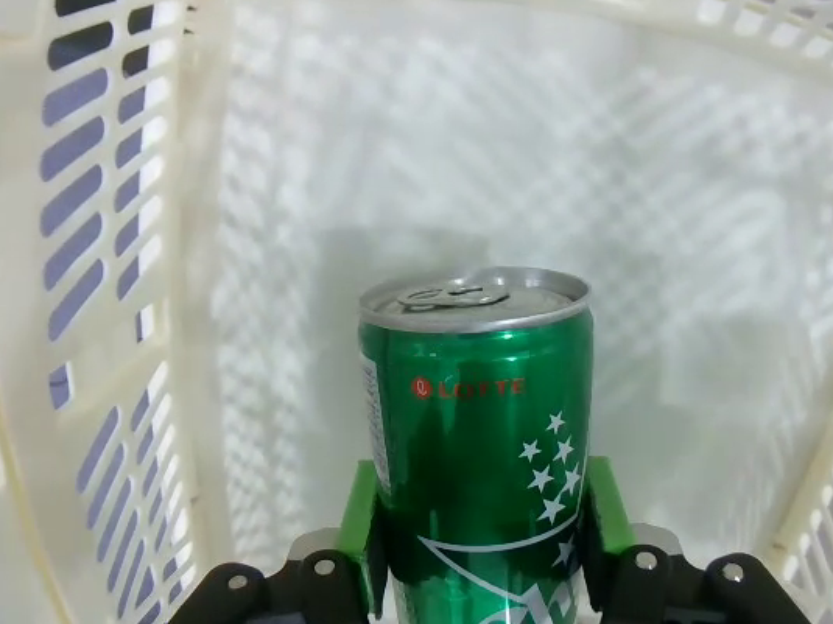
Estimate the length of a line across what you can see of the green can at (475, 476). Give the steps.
Physical size ≈ 4.6 cm
Opposite edges: (379, 476), (584, 476)
Apparent size = 584 − 379 = 205 px
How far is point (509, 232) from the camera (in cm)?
16.1
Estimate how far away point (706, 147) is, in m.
0.151
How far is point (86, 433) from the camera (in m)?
0.114
